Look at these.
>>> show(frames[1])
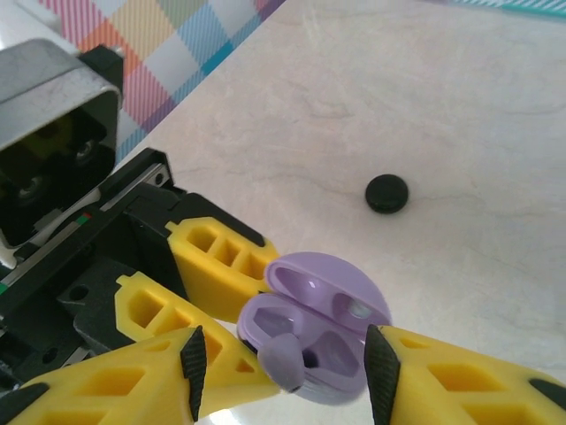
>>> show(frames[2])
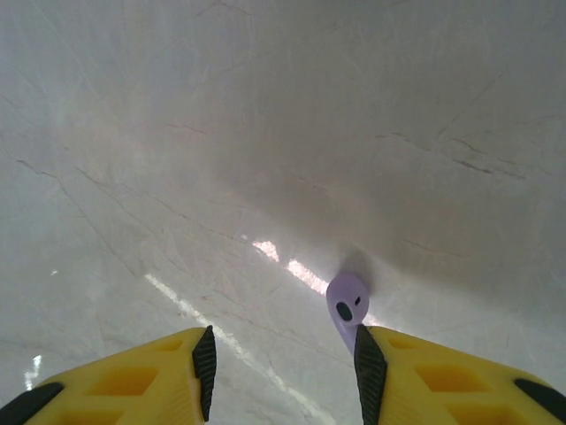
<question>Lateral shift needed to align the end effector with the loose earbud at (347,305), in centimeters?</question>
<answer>2 cm right.</answer>
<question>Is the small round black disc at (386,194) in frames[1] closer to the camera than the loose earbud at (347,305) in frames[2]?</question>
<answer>No.</answer>
